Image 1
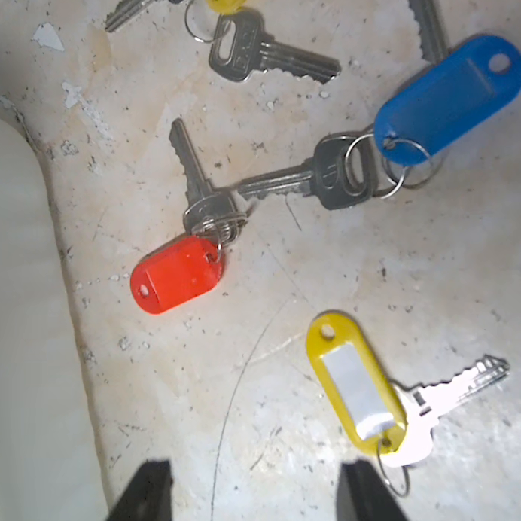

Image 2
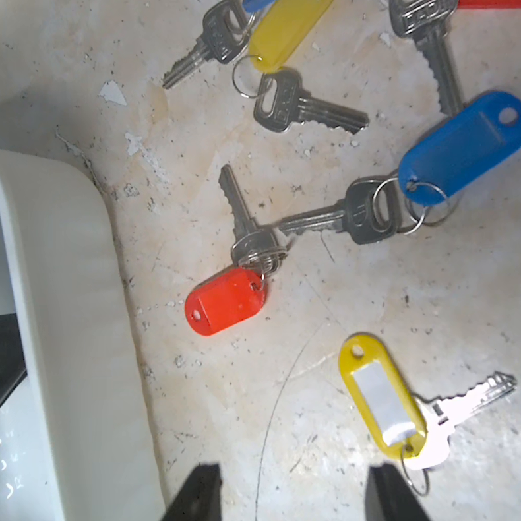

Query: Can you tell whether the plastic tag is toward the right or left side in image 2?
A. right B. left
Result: A.
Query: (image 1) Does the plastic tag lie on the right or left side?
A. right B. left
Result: A.
